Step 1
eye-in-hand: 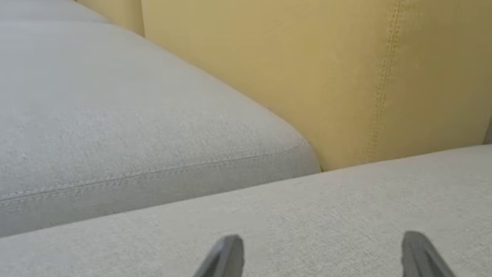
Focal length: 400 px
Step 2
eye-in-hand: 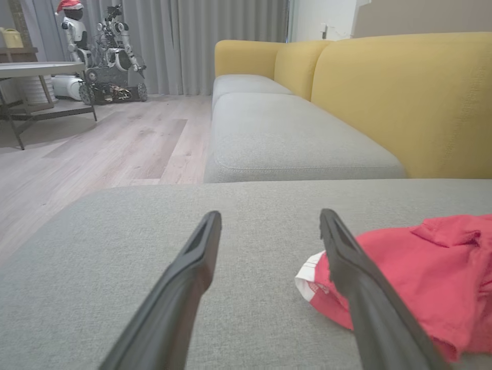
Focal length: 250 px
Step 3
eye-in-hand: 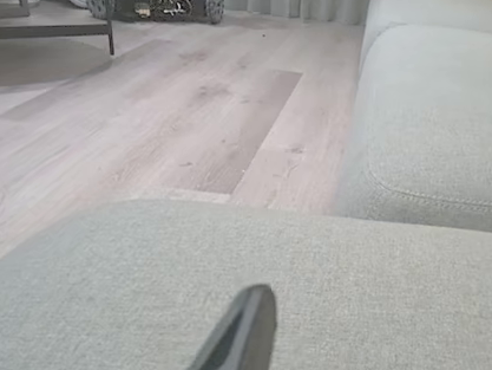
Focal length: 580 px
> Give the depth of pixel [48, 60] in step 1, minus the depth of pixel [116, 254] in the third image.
15.2 inches
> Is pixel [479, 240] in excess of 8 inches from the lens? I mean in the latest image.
Yes
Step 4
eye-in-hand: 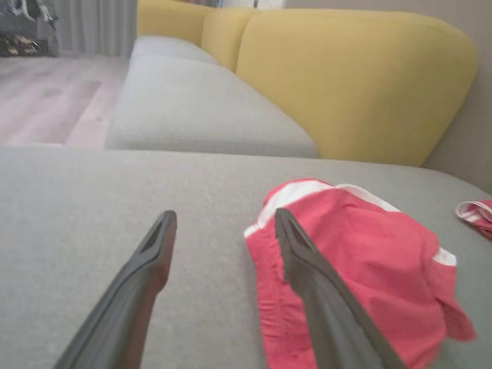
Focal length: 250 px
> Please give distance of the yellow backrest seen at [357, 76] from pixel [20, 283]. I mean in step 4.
30.3 inches
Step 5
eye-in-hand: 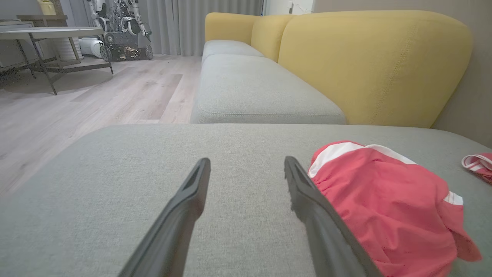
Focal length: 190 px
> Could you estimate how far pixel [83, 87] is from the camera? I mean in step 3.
84.3 inches
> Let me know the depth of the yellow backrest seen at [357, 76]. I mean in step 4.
26.6 inches
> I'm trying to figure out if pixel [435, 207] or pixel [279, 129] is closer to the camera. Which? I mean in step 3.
Pixel [435, 207]
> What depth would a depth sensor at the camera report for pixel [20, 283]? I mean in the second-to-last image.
6.9 inches
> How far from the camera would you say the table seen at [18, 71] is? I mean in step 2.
62.1 inches
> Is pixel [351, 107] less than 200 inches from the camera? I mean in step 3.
Yes
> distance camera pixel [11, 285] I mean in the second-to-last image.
6.8 inches
